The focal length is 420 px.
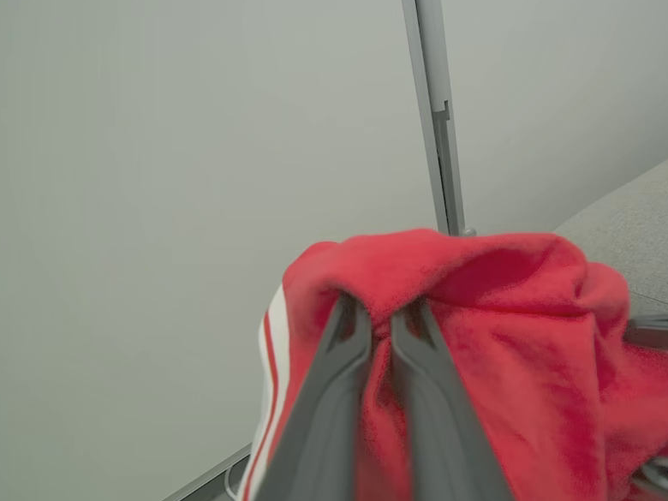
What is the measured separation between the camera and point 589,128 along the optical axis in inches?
36.98

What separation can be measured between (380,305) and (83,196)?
1.762 ft

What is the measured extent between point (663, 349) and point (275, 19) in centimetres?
59.0

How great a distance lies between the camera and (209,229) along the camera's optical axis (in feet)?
1.980

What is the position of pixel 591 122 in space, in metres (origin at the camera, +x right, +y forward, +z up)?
(0.619, 0.937, 0.311)

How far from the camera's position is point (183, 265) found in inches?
23.63

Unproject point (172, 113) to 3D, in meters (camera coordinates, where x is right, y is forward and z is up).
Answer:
(-0.196, 0.544, 0.169)

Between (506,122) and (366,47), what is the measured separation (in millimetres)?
349

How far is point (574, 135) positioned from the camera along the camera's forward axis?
923 mm

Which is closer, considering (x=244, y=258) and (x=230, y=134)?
(x=230, y=134)

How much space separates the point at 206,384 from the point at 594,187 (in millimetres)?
1016

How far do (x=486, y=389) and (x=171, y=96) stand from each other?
553 millimetres

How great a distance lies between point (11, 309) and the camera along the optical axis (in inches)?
20.60

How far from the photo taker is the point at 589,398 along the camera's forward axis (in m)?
0.081

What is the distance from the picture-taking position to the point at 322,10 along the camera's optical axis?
1.943 ft

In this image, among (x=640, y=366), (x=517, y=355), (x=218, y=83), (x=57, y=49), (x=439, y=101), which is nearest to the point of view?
(x=517, y=355)

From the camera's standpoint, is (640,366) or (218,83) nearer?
(640,366)

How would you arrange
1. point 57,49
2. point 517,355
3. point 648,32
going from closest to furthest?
point 517,355 < point 57,49 < point 648,32

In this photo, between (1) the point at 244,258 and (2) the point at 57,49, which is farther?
(1) the point at 244,258

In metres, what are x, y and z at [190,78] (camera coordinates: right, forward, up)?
(-0.174, 0.543, 0.213)

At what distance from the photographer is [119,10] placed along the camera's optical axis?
491 mm

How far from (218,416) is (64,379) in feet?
0.734

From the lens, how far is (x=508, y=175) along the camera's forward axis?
0.859 meters
